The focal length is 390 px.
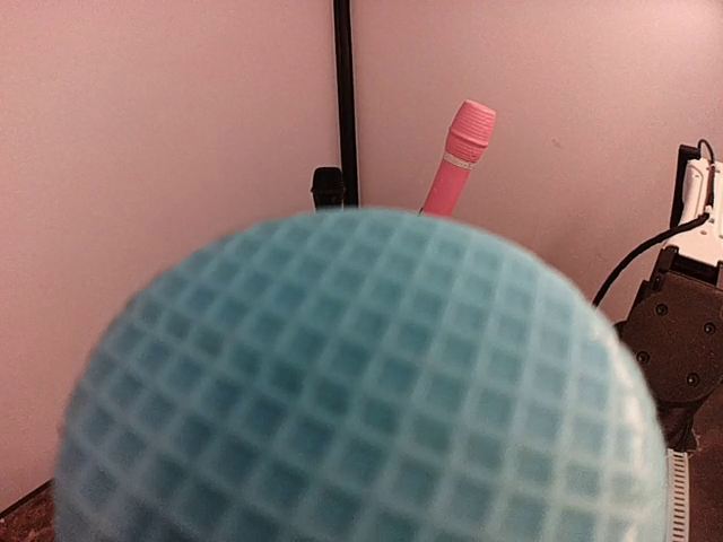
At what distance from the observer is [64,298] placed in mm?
458

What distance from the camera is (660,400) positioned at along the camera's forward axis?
125 mm

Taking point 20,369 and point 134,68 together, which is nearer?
point 20,369

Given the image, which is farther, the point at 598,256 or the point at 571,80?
the point at 598,256

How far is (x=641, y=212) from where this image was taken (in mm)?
626

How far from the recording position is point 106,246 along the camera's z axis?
1.658 ft

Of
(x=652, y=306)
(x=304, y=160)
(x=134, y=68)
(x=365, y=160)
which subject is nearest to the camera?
(x=652, y=306)

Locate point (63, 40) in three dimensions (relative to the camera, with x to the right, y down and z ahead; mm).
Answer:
(-394, -317, 359)

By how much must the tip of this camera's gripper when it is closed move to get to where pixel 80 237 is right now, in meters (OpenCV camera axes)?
(-0.396, -0.104, 0.373)

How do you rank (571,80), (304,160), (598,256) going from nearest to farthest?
(571,80), (598,256), (304,160)

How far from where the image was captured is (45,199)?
1.337 ft

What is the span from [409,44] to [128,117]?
618mm

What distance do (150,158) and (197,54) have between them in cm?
19.7

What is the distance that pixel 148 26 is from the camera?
18.08 inches

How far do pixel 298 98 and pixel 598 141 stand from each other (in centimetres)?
63.3

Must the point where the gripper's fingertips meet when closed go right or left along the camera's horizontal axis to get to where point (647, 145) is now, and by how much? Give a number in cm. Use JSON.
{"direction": "right", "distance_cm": 57.0}

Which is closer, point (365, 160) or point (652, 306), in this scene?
point (652, 306)

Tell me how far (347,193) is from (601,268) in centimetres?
64.9

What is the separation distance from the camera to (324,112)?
0.866 metres

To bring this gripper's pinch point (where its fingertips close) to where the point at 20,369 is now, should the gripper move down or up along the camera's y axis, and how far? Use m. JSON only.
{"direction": "down", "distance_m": 0.086}

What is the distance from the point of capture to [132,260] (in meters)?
0.548

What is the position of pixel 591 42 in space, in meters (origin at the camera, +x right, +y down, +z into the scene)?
(0.460, -0.442, 0.555)

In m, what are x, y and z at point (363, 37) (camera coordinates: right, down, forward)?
(0.027, -0.569, 0.824)

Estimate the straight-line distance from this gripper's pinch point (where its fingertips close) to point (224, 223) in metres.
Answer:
0.665

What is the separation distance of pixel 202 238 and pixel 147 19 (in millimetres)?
393

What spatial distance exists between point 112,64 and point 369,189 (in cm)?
68.8

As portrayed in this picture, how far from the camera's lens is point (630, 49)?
0.515 m
